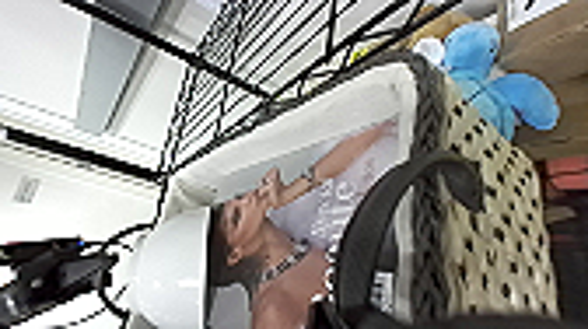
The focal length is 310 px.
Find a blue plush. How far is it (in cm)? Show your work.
Location: (512, 96)
Opposite edges: (452, 33), (536, 127)
Span in pixels = sqrt((536 - 452)**2 + (127 - 33)**2) = 126 px
Real span ~ 16.8 cm
Depth = focal length * real span / span in pixels = 310 * 16.8 / 126 = 41.3 cm
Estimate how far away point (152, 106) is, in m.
1.157
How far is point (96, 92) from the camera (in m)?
1.057
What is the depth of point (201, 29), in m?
0.772
